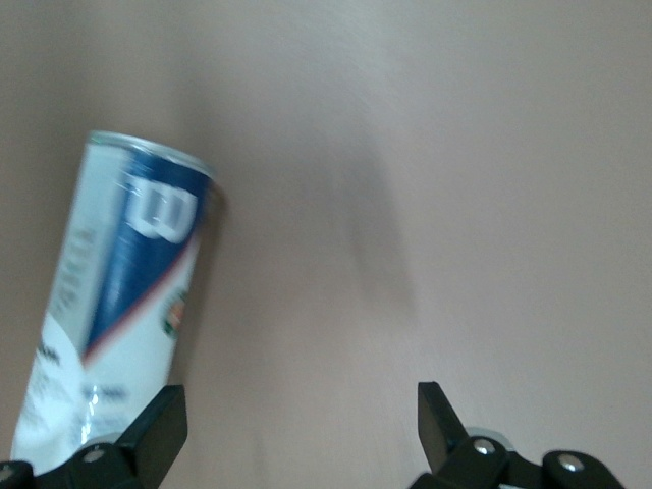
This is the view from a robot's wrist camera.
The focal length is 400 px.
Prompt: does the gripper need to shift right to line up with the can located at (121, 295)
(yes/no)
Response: No.

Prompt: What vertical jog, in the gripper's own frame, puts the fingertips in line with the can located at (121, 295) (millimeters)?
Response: 29 up

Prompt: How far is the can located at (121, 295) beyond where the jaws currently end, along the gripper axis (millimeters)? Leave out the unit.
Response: 46

